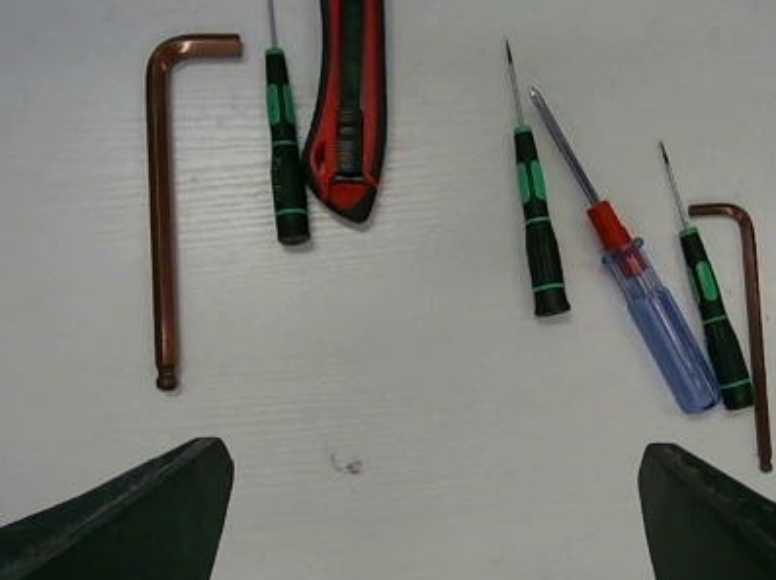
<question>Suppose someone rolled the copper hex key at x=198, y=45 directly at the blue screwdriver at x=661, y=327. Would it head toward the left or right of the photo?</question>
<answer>Right.</answer>
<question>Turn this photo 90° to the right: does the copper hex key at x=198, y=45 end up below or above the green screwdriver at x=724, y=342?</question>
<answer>Above.</answer>
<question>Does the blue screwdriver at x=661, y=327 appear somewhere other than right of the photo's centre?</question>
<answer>No.</answer>
